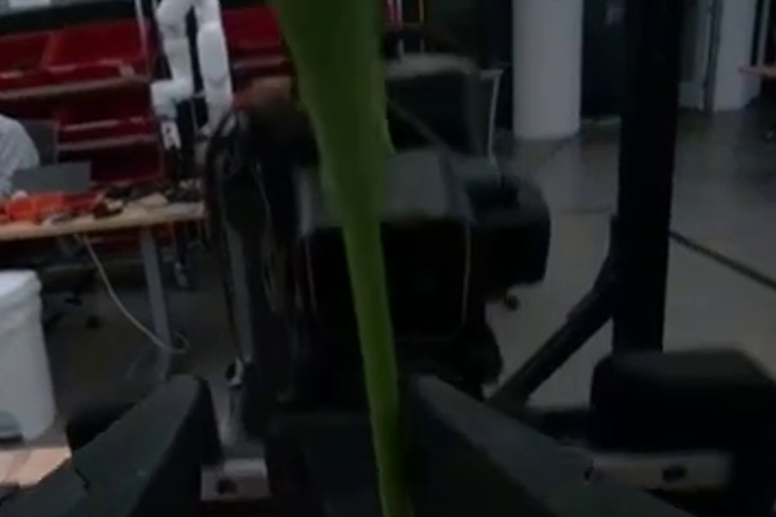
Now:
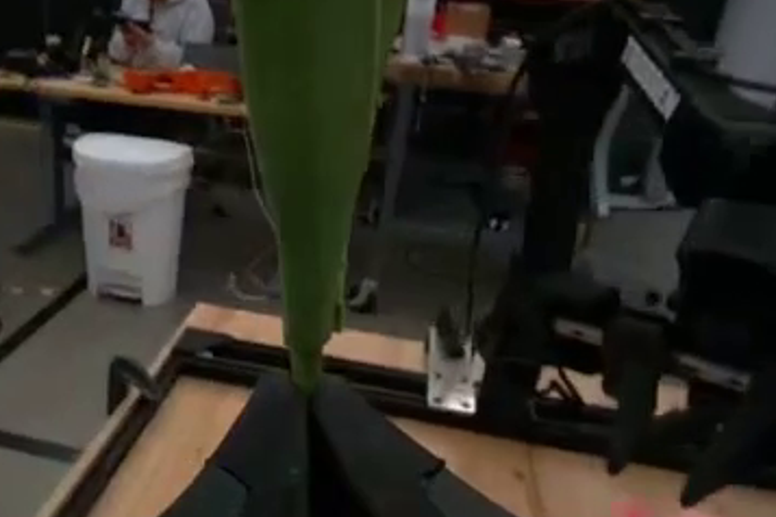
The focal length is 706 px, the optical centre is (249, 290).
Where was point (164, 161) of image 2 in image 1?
[8, 293]
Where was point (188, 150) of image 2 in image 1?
[32, 276]
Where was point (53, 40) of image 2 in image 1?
out of view
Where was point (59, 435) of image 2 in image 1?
out of view
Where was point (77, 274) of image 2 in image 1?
out of view
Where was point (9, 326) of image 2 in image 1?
out of view
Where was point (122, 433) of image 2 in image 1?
out of view
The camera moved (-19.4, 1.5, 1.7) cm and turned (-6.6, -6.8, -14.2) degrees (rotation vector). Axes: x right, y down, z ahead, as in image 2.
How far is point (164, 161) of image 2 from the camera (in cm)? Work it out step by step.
In image 1: (8, 293)
Lens distortion: small
Corrected for the turn = (8, 293) rotated by (6.6, 6.8, 14.2) degrees = (112, 165)
Disparity in x = 112 - 164 = -52 px
Pixels from centre = 112 - 249 = -137 px
Depth = (focal length * move right - pixels from centre * move ahead) / disparity = (706 * (-19.4) - (-137) * 1.7) / (-52) = (-13696.4 - (-232.9)) / (-52) = -13463.5 / (-52) = 258.9 cm
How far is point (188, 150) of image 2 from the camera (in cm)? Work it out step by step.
In image 1: (32, 276)
Lens distortion: small
Corrected for the turn = (32, 276) rotated by (6.6, 6.8, 14.2) degrees = (138, 154)
Disparity in x = 138 - 188 = -50 px
Pixels from centre = 138 - 249 = -111 px
Depth = (focal length * move right - pixels from centre * move ahead) / disparity = (706 * (-19.4) - (-111) * 1.7) / (-50) = (-13696.4 - (-188.7)) / (-50) = -13507.7 / (-50) = 270.2 cm
